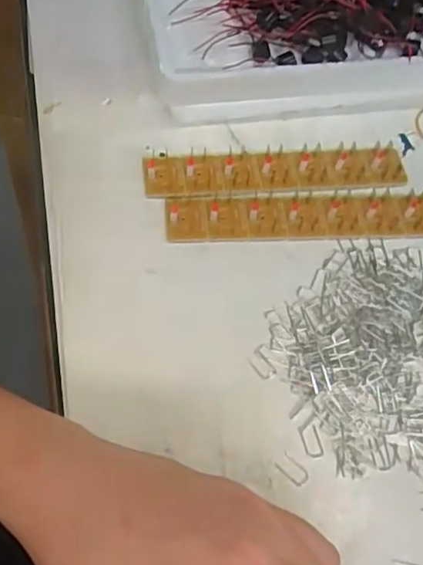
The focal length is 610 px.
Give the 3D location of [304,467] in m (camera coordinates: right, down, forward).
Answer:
(0.045, 0.090, 0.306)

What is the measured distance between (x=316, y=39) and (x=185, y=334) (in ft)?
0.707

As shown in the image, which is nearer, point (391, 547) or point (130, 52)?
point (391, 547)

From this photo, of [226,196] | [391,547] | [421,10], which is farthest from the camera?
[421,10]

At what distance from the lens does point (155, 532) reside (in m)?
0.222

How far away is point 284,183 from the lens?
0.381 metres

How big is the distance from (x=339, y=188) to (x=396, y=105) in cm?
9.7

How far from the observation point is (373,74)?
39.8cm

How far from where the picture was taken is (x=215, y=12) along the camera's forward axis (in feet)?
1.311

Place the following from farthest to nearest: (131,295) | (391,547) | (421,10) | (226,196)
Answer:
1. (421,10)
2. (226,196)
3. (131,295)
4. (391,547)

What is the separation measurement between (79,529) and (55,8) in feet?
1.211

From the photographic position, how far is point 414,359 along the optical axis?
0.339 m

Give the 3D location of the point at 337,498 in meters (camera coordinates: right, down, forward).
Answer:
(0.060, 0.103, 0.301)

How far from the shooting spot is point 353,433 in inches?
12.44

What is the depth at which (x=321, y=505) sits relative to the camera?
298mm

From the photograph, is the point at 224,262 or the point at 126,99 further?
the point at 126,99

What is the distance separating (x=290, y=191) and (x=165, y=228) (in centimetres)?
8.5

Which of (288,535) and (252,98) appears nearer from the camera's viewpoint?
(288,535)

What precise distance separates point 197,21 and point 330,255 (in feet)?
0.597

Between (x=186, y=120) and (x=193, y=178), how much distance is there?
49 millimetres

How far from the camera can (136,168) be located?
375 millimetres

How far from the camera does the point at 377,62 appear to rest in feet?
1.283

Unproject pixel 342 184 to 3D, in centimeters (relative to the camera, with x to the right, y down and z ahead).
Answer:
(8.2, -6.2, 38.7)
